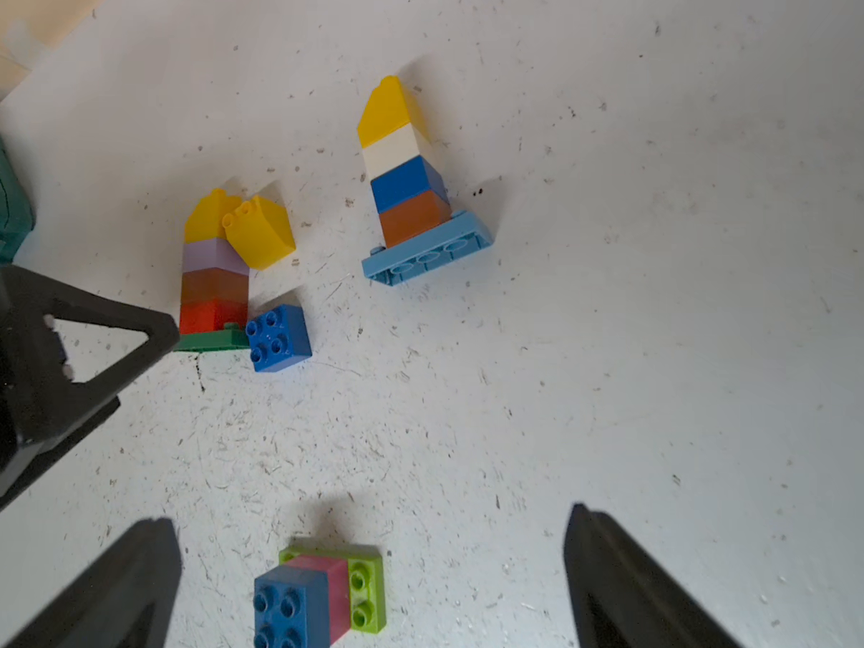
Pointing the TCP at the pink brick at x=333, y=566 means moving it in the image down.
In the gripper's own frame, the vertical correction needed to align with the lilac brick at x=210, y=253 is 4.3 centimeters down.
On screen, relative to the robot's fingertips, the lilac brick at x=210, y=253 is higher.
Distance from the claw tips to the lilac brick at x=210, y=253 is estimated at 25.4 centimeters.
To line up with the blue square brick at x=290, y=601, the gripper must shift left.
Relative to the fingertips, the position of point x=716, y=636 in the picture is lower.
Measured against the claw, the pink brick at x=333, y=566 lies left.
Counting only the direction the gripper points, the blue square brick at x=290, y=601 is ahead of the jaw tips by 7.7 centimeters.
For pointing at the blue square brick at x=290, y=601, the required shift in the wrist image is down.
